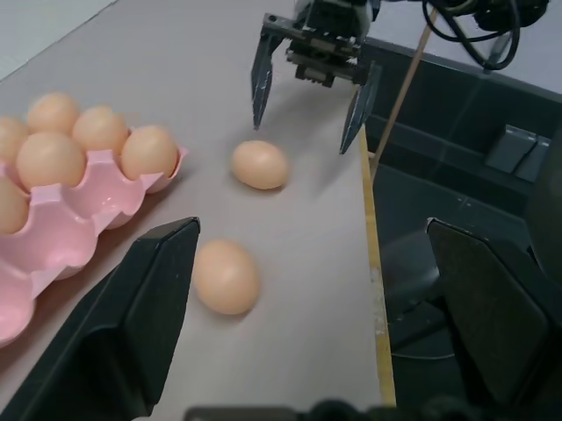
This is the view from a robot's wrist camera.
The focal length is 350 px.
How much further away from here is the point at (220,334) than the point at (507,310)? 0.12 m.
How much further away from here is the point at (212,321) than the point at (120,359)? 0.14 m.
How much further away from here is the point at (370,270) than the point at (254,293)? 0.04 m.
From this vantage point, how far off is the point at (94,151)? 0.24 m.
